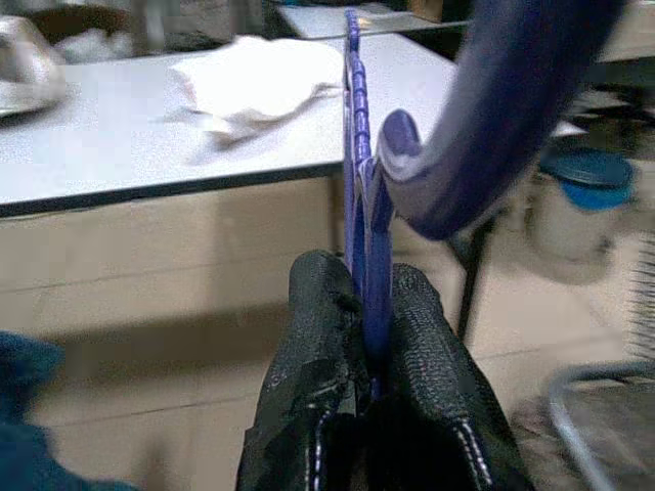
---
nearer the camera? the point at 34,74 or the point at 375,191 point at 375,191
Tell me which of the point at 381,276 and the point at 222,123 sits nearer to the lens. point at 381,276
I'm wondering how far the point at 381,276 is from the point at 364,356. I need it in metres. 0.013
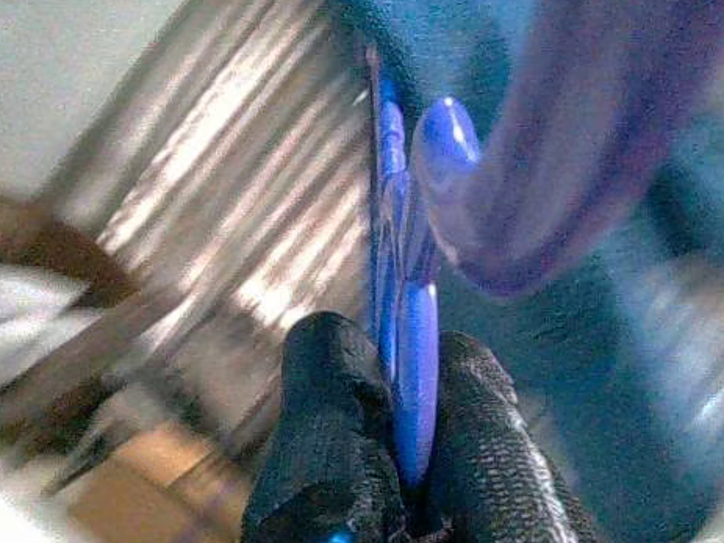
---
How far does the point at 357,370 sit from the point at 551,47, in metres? 0.040
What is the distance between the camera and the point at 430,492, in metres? 0.062
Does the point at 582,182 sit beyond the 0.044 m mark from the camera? yes
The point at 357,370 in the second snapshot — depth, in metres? 0.074
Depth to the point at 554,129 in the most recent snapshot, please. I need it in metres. 0.066
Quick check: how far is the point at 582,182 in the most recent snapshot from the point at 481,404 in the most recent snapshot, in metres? 0.025
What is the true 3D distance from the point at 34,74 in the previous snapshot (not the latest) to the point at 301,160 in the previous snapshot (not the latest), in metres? 0.480
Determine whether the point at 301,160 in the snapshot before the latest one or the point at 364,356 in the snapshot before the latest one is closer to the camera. point at 364,356 in the snapshot before the latest one
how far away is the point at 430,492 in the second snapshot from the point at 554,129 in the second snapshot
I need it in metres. 0.038
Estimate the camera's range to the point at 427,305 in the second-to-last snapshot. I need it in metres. 0.072
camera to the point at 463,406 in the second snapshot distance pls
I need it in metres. 0.068
